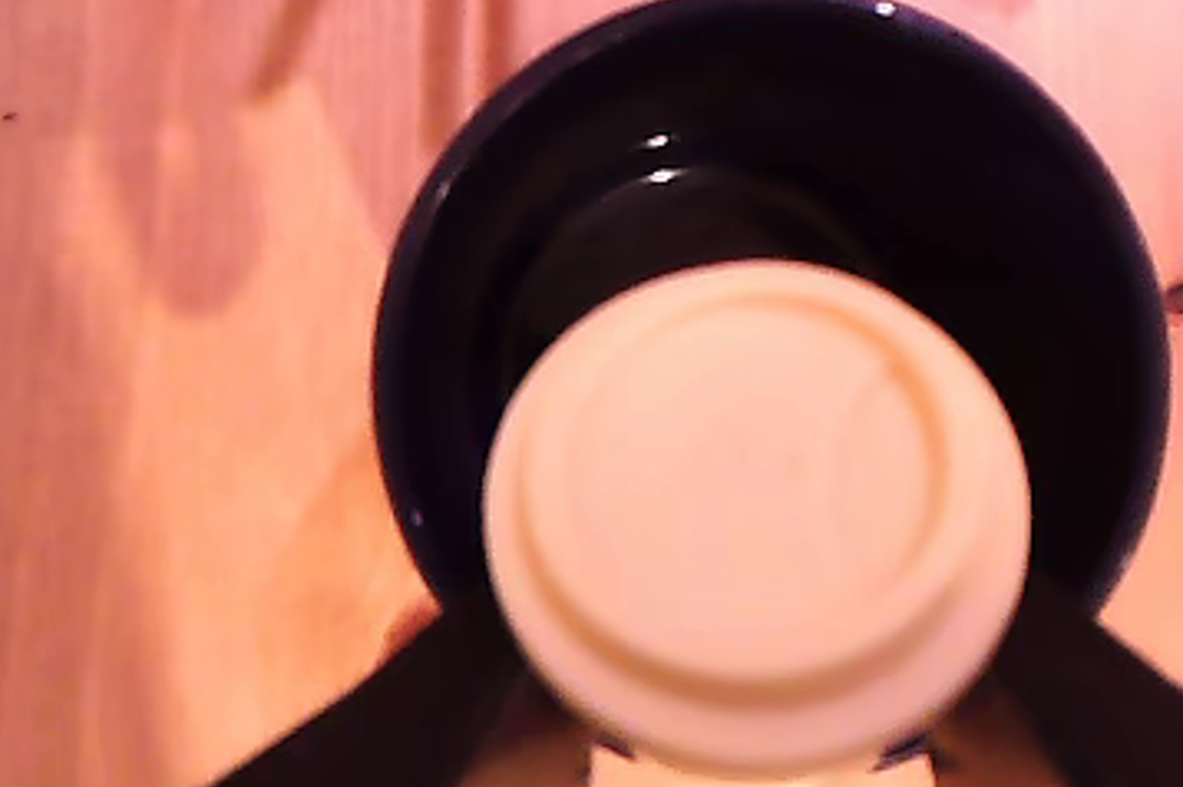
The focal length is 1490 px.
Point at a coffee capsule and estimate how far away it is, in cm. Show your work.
Pixel: (761, 514)
Opposite edges: (484, 520), (1029, 520)
Size in the image = 1029 - 484 = 545 px
Real size ~ 3.5 cm
Distance = focal length * real size / size in the image = 1490 * 3.5 / 545 = 9.6 cm
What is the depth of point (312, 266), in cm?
24.6
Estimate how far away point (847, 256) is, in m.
0.208
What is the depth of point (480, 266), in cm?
17.6
